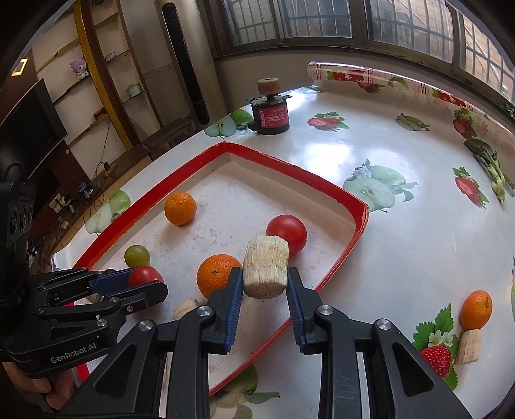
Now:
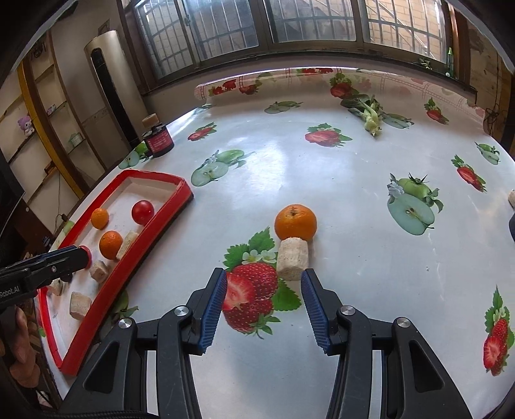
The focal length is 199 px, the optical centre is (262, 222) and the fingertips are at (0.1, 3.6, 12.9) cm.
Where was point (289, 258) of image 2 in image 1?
[476, 352]
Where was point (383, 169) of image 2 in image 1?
[508, 250]
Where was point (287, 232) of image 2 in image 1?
[476, 322]
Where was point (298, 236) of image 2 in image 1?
[480, 326]
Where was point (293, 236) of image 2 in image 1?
[479, 328]
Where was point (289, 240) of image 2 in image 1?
[477, 331]
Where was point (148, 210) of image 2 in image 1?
[302, 237]
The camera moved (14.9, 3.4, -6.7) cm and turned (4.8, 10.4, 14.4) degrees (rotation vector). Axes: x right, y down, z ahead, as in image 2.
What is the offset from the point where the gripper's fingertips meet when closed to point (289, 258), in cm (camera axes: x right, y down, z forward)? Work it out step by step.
Match in image 1: (476, 352)
Lens distortion: too large to triangulate
Estimated depth: about 14.0 cm
Right of the camera = (x - centre x) * depth / focal length = (289 - 262) * 14.0 / 199 = 1.9 cm
Down from the camera = (y - centre y) * depth / focal length = (258 - 222) * 14.0 / 199 = 2.5 cm
From the fingertips = (right, down, depth) - fingertips = (1.9, 2.5, 14.0) - (0.1, 3.6, 12.9) = (1.8, -1.1, 1.1) cm
Would closing now pinch that exact spot? maybe
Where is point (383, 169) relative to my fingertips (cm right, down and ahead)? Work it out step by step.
Match in image 1: (508, 250)
Lens distortion: too large to triangulate
Estimated depth: about 21.6 cm
Right of the camera: about 15.6 cm
Down from the camera: about -6.9 cm
From the fingertips = (right, down, depth) - fingertips = (15.6, -6.9, 21.6) - (0.1, 3.6, 12.9) = (15.5, -10.5, 8.7) cm
Would closing now pinch that exact spot? no
